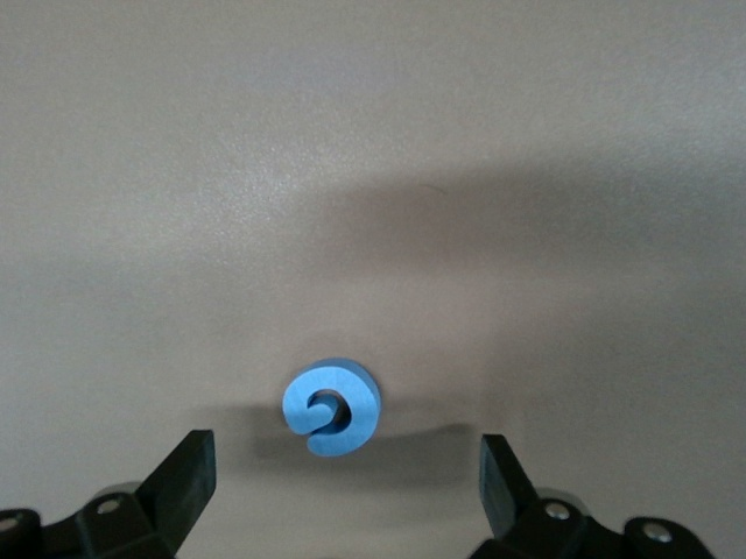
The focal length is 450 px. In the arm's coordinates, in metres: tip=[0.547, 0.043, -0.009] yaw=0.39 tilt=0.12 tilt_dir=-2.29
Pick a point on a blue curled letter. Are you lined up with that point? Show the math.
Blue curled letter: pixel (331, 407)
Where the gripper would land: (348, 455)
Gap right in the picture ≈ -0.004 m
Gap up in the picture ≈ 0.022 m
Picture right, in the arm's axes = (cos(yaw), sin(yaw)) = (cos(0.39), sin(0.39)) = (0.925, 0.380)
Picture up, in the arm's axes = (-sin(yaw), cos(yaw)) = (-0.380, 0.925)
Move = gap right * picture right + gap up * picture up = -0.004 * (0.925, 0.380) + 0.022 * (-0.380, 0.925) = (-0.012, 0.019) m
Target = tip + move = (0.547, 0.043) + (-0.012, 0.019) = (0.535, 0.062) m
Distance to move = sqrt((-0.012)^2 + 0.019^2) = 0.022 m
Lined up (within 0.02 m)? 0.022 >= 0.02, so no
